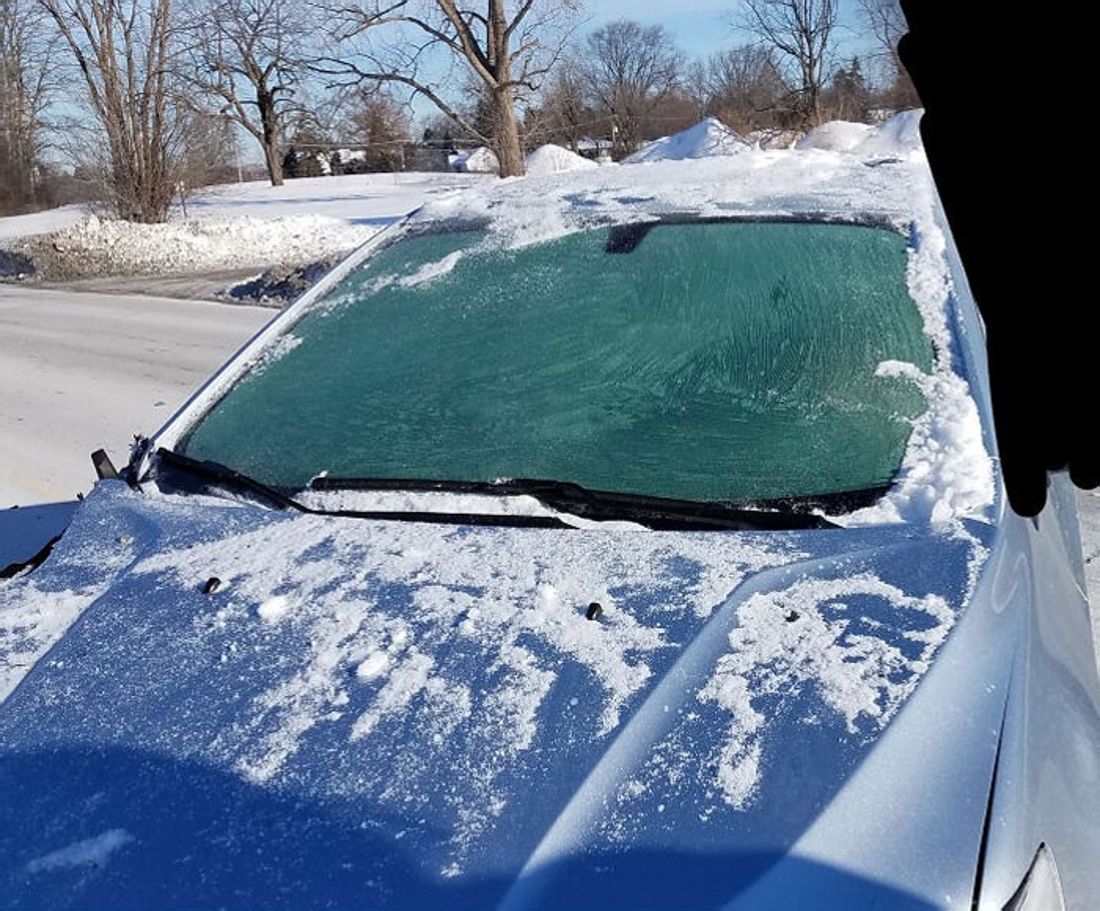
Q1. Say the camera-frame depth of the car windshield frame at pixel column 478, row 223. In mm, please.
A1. 3337mm

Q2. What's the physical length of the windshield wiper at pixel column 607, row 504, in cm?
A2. 79.2cm

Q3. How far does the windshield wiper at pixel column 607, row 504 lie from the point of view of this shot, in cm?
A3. 252.0cm

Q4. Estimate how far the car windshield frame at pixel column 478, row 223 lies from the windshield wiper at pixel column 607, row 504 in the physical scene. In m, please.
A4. 1.011m

